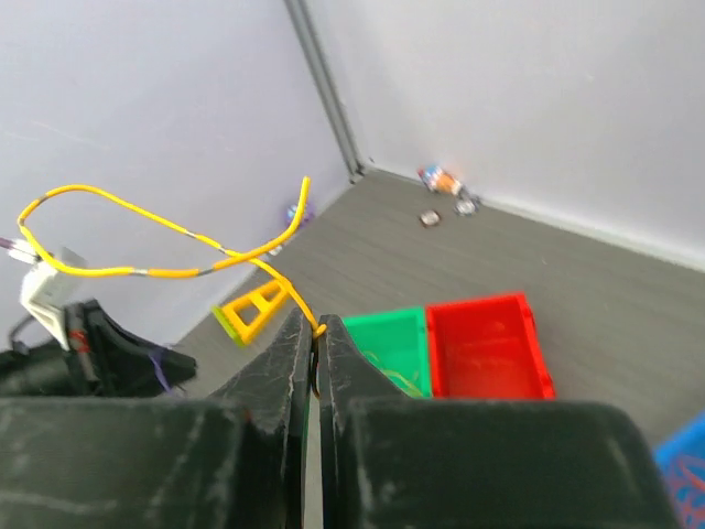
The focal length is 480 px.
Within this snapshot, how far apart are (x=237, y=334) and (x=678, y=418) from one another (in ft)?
1.901

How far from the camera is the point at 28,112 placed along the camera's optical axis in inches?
24.09

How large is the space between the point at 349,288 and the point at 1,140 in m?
0.536

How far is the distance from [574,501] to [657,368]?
0.626 metres

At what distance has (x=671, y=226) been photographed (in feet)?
2.084

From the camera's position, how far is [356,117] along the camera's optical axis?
95.1 cm

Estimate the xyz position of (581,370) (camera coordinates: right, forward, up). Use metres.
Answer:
(0.269, 0.577, -0.126)

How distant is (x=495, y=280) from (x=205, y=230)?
1.674 feet

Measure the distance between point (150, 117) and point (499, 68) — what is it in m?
0.519

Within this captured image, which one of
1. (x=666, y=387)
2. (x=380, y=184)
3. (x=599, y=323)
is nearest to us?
(x=666, y=387)

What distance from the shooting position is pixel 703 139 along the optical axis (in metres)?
0.540

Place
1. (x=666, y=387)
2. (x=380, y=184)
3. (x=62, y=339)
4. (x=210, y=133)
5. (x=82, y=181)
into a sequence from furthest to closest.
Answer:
(x=380, y=184), (x=210, y=133), (x=82, y=181), (x=666, y=387), (x=62, y=339)

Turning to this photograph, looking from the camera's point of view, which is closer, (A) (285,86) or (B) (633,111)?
(B) (633,111)

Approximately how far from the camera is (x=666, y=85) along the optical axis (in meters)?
0.529

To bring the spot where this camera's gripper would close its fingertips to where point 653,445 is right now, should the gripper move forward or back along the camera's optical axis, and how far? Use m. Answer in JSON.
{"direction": "forward", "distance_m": 0.353}

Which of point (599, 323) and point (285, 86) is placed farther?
point (285, 86)

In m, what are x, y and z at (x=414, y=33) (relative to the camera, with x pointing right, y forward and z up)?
(0.091, 0.710, 0.342)

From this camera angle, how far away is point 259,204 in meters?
0.925

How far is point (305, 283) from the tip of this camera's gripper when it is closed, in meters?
0.678

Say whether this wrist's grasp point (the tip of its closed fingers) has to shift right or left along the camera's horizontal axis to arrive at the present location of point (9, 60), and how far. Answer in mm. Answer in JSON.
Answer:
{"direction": "left", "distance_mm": 426}

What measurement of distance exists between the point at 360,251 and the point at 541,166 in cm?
31.4

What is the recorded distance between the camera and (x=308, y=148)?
95.9cm

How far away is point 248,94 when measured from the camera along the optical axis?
825 mm

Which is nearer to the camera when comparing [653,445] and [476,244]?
[653,445]

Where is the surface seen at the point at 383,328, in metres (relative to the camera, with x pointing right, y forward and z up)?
(0.040, 0.632, -0.085)

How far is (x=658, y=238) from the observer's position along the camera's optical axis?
0.657m

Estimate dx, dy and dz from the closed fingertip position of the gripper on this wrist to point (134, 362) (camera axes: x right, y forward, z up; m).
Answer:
(-0.188, 0.275, -0.072)
